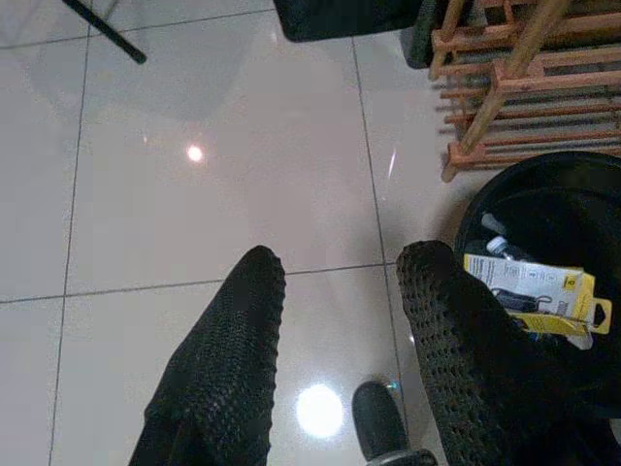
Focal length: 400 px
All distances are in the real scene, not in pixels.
Input: How far is it from the point at (93, 75) over to the point at (160, 73)?
Output: 155 millimetres
Input: how far apart the point at (320, 329) and the point at (407, 375)
Output: 158 millimetres
Input: Are the camera and the point at (442, 386) separated by more than 100 millimetres? Answer yes or no.
Output: no
Input: Range to the point at (93, 75)?
Output: 859 millimetres
